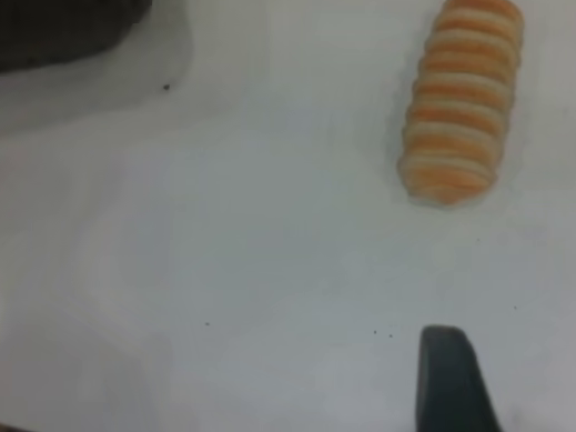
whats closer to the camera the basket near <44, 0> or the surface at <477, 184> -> the surface at <477, 184>
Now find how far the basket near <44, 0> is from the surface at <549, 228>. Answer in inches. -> Around 14 in, point to point.
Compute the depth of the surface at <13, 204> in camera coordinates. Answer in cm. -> Estimated at 47 cm.
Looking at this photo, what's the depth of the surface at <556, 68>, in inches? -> 18 in.
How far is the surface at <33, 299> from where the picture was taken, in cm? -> Looks like 45 cm.
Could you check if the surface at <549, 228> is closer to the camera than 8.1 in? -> no
